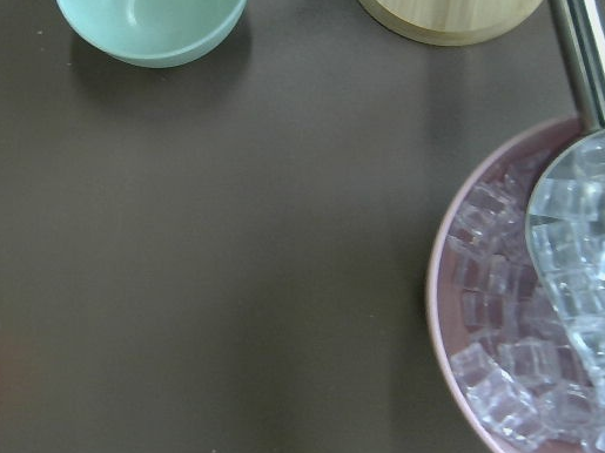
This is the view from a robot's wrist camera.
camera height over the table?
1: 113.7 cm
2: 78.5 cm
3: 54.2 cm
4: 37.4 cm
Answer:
4: 37.4 cm
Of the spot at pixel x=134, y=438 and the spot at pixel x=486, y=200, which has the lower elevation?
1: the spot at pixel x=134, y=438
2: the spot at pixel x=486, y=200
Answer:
1: the spot at pixel x=134, y=438
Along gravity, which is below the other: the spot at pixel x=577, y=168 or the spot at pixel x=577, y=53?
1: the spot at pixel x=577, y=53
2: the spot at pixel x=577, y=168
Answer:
2: the spot at pixel x=577, y=168
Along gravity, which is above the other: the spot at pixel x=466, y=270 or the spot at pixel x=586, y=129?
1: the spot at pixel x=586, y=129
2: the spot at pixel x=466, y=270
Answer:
1: the spot at pixel x=586, y=129
